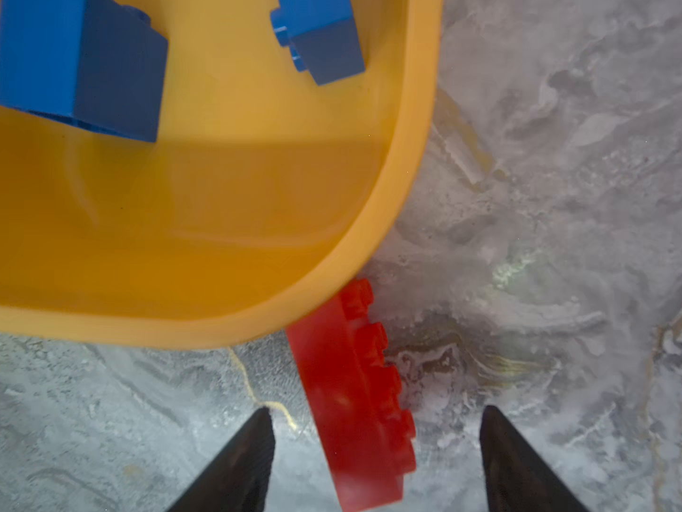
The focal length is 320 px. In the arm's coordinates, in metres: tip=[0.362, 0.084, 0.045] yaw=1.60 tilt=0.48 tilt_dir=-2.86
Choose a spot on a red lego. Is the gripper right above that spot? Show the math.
Red lego: pixel (360, 398)
Spot straight below the gripper: (372, 418)
Error right in the image ≈ -0.004 m
Error up in the image ≈ 0.005 m
Image right, in the arm's axes = (cos(yaw), sin(yaw)) = (cos(1.60), sin(1.60)) = (-0.029, 1.000)
Image up, in the arm's axes = (-sin(yaw), cos(yaw)) = (-1.000, -0.029)
Move = error right × image right + error up × image up = -0.004 × (-0.029, 1.000) + 0.005 × (-1.000, -0.029) = (-0.005, -0.004) m
New position = tip + move = (0.362, 0.084) + (-0.005, -0.004) = (0.357, 0.080) m
Length of the move = √((-0.005)² + (-0.004)²) = 0.006 m
Lined up (within 0.02 m)? 0.006 < 0.02, so yes
